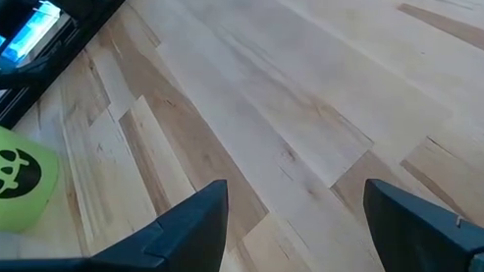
The Euclidean distance from the gripper fingertips to the lime green bucket at pixel (x=5, y=168) is 38.3 cm.
